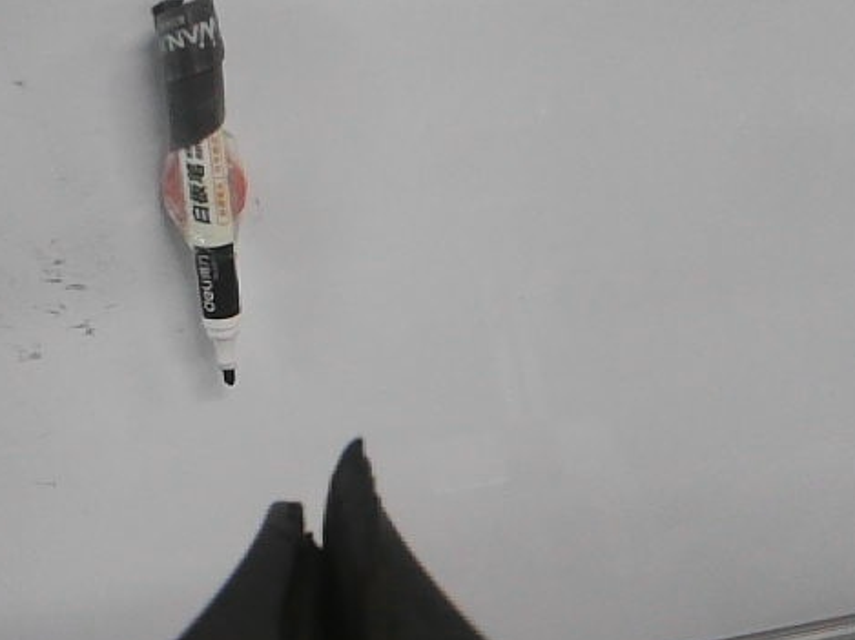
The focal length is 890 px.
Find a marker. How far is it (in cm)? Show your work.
Position in the image: (203, 183)
Opposite edges: (163, 191), (247, 186)
Size in the image = √((247 − 163)² + (191 − 186)²) = 84 px
Actual size ≈ 2.9 cm
Distance from the camera = focal length × actual size / size in the image = 890 × 2.9 / 84 = 30.7 cm
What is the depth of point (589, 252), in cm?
36.4
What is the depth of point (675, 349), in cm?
38.8
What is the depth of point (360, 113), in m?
0.327
